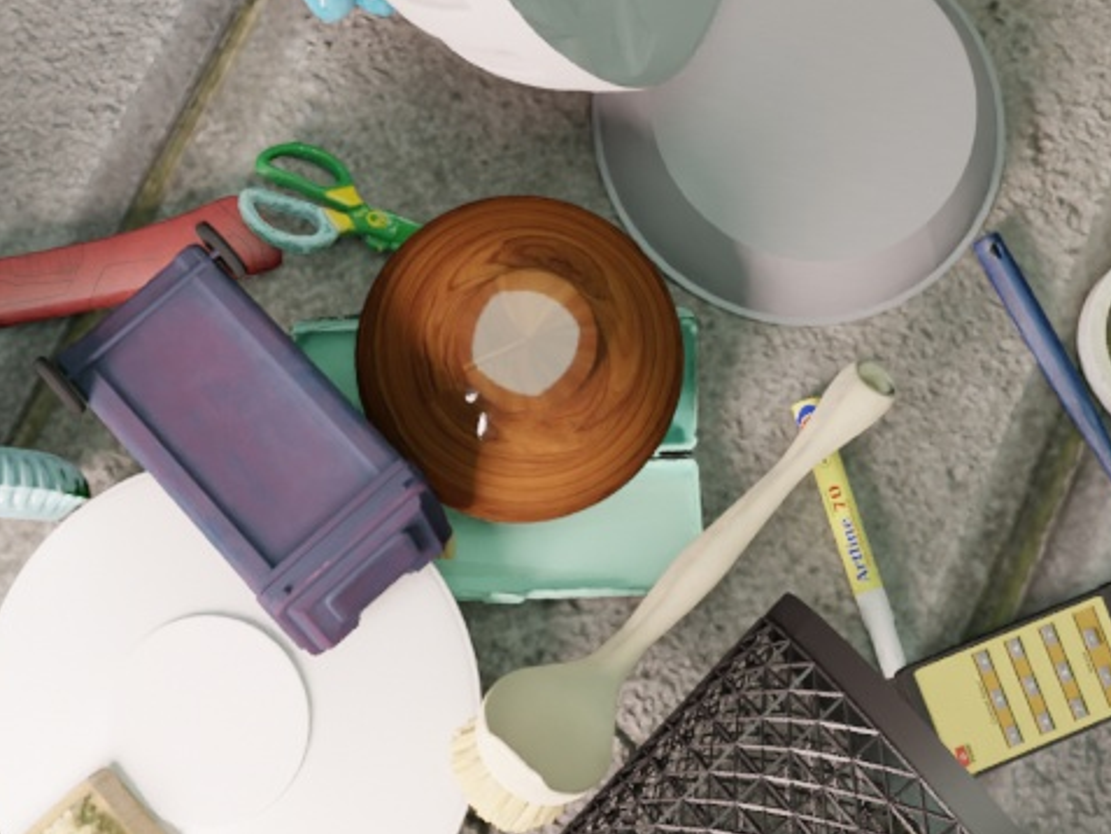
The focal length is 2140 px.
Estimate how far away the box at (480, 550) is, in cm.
97.3
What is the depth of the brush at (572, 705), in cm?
92.7
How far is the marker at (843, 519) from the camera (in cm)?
98.7
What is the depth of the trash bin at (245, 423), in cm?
89.4
